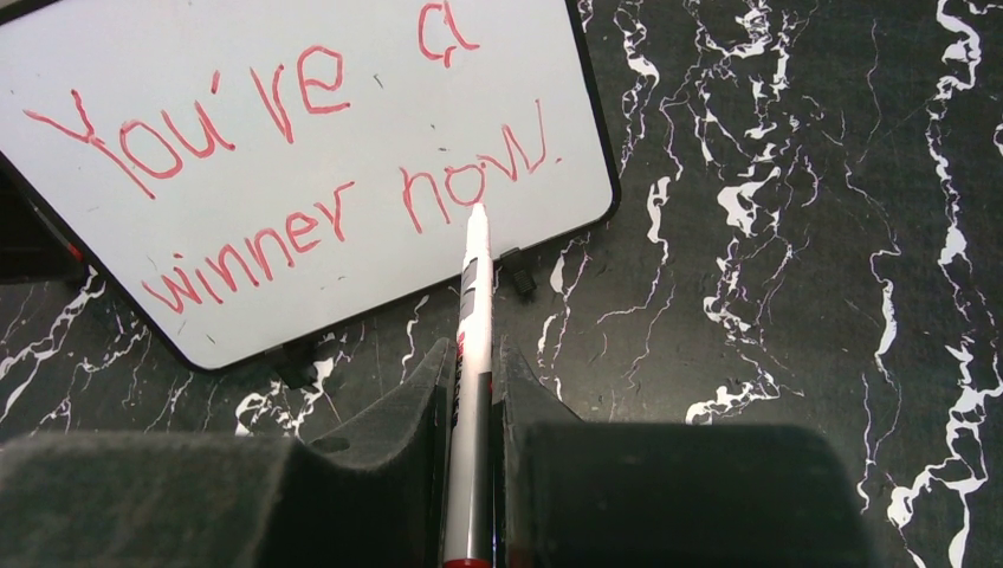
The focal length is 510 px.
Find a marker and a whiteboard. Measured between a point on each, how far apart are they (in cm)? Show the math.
Marker: at (468, 497), depth ≈ 9.9 cm
Whiteboard: at (259, 142), depth ≈ 26.6 cm
Offset across the image ≈ 16.7 cm
Depth offset = 26.6 − 9.9 = 16.7 cm
Straight-line distance = √(offset across the image² + depth offset²) = √(16.7² + 16.7²) = 23.6 cm
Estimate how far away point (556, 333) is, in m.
0.329
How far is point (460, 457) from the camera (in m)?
0.106
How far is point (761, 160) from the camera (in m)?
0.352
